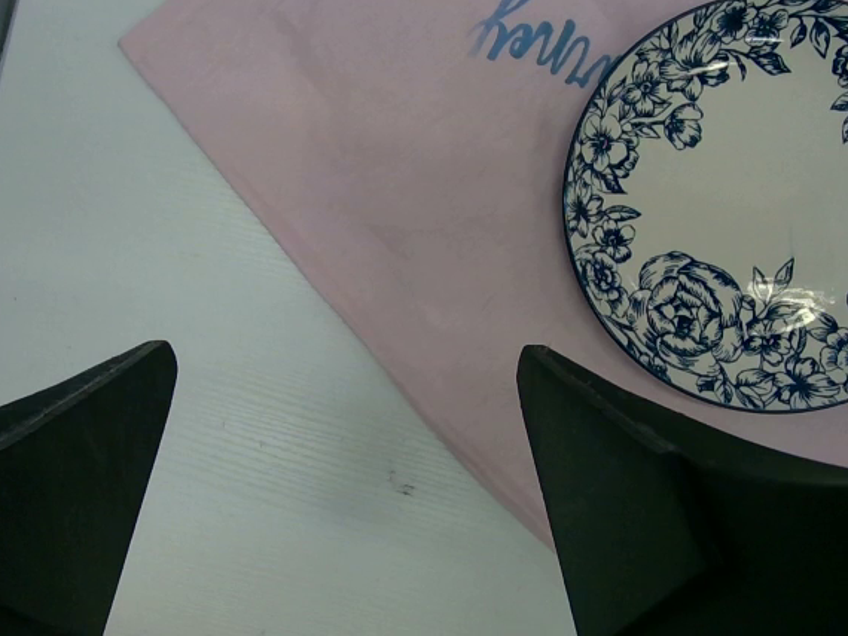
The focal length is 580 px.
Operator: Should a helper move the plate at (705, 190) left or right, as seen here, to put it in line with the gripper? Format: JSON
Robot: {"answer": "left"}
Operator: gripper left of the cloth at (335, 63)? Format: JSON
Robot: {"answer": false}
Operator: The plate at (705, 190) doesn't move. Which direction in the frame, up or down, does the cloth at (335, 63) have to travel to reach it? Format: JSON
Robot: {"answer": "down"}
